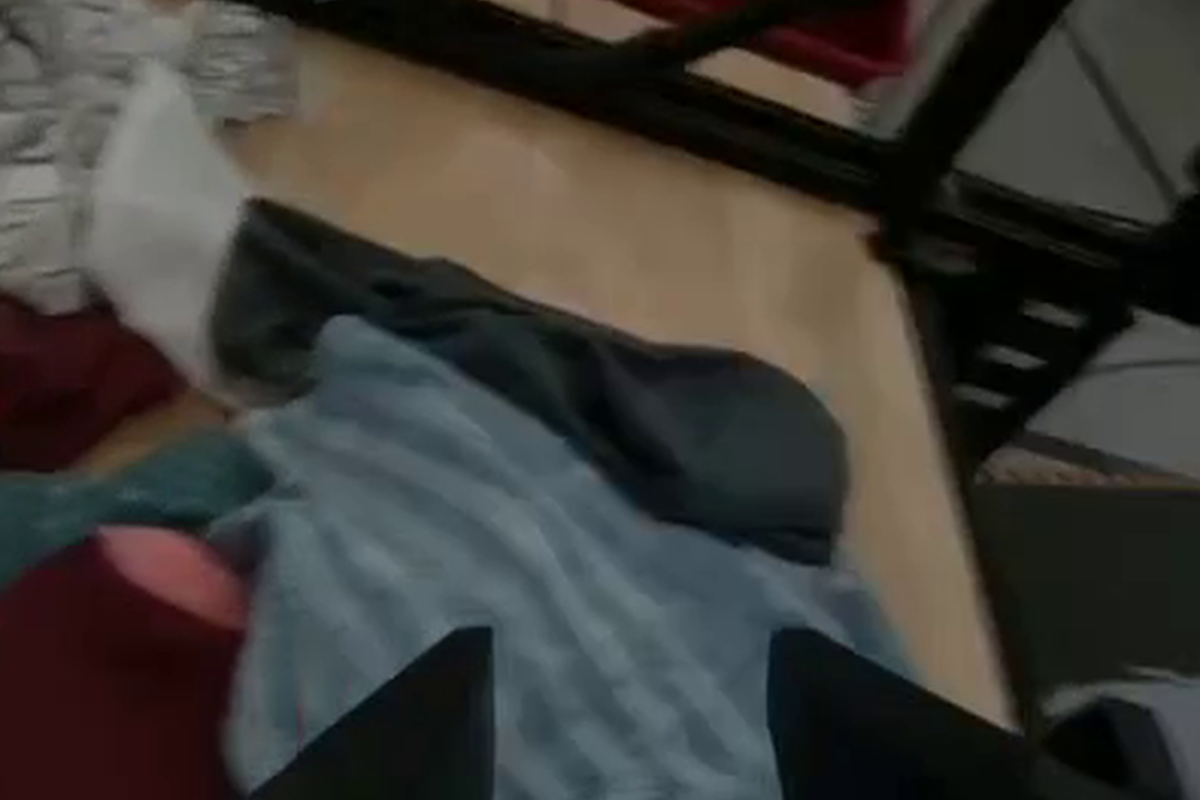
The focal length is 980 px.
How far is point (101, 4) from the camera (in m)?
0.506
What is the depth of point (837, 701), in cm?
8.7
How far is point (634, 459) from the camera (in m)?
0.372
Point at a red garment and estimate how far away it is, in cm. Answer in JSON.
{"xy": [31, 389], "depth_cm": 33.8}
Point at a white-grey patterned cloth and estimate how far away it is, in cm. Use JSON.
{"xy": [59, 28], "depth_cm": 45.1}
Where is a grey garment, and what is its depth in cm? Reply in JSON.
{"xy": [710, 437], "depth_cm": 39.7}
